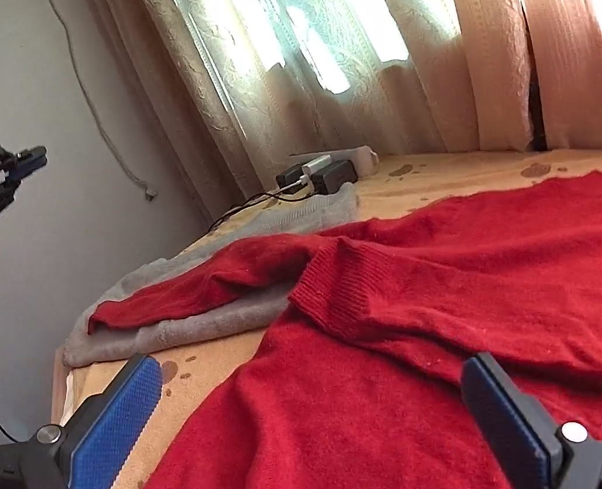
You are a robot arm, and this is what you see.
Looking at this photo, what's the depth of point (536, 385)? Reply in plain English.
The camera is separated from point (536, 385) by 14.9 centimeters.
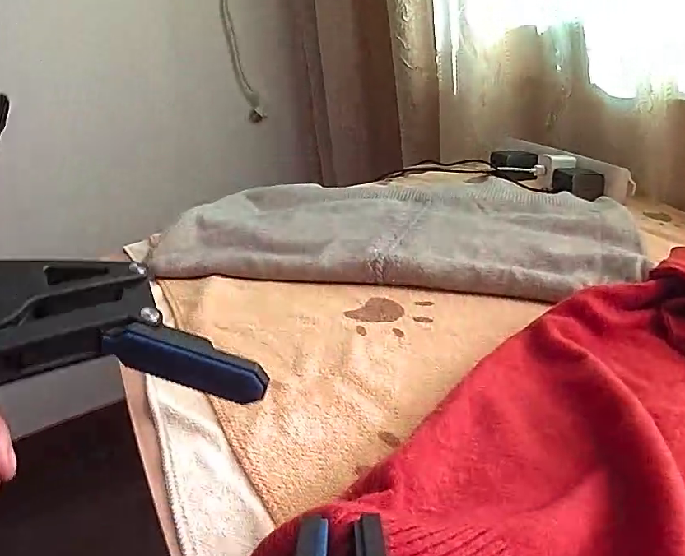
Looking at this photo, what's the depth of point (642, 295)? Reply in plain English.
The camera is separated from point (642, 295) by 30.2 centimeters.
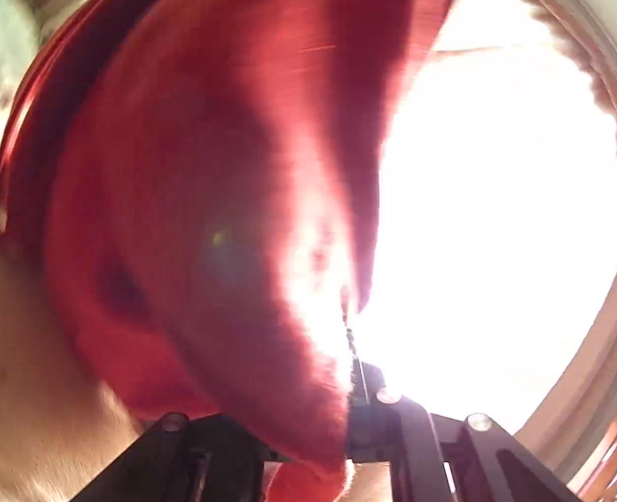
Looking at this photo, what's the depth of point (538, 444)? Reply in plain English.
The camera is separated from point (538, 444) by 41.0 centimeters.
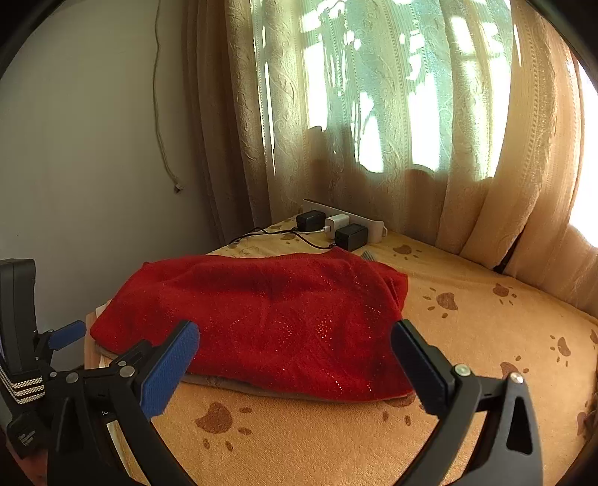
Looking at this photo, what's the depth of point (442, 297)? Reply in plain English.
The camera is separated from point (442, 297) by 31.2 centimeters.
